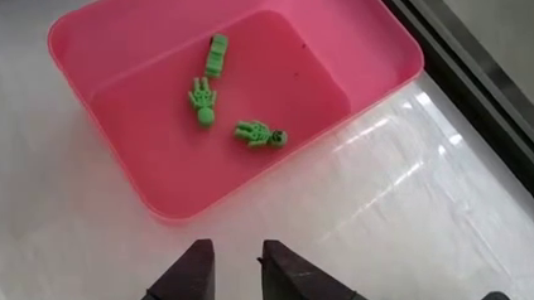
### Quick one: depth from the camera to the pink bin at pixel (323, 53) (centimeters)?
Approximately 29.9 centimeters.

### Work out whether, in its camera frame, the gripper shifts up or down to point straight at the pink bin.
Up.

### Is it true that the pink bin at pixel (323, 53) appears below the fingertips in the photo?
No.

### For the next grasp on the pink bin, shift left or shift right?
Right.

